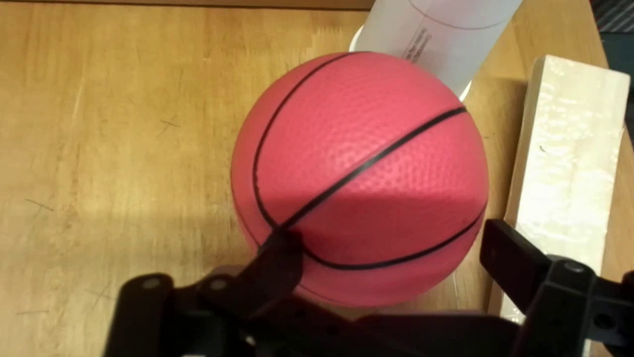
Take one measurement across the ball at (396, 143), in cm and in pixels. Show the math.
True size ≈ 8.4 cm
Edges: (302, 236), (450, 91)
Size in the image = √((450 − 302)² + (236 − 91)²) = 207 px
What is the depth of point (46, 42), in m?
0.248
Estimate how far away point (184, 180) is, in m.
0.233
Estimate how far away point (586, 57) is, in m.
0.276
